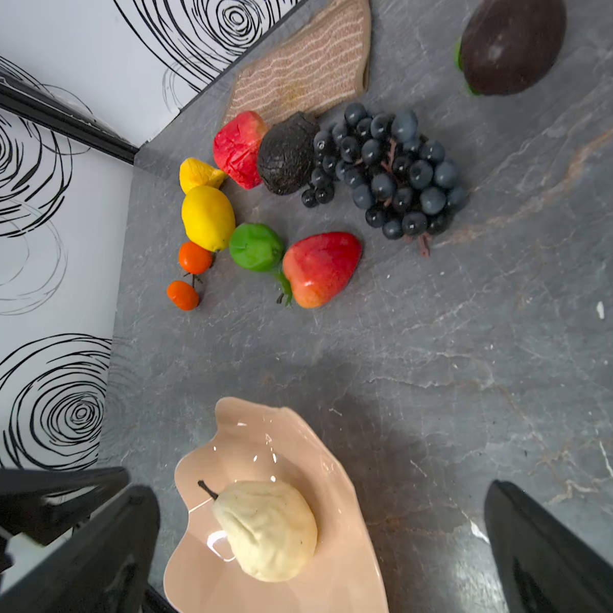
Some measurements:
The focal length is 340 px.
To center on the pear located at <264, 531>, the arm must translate left.
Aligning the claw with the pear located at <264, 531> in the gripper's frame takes 4.0 cm to the left and 17.4 cm down.
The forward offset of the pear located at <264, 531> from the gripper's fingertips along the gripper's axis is 9.9 cm.
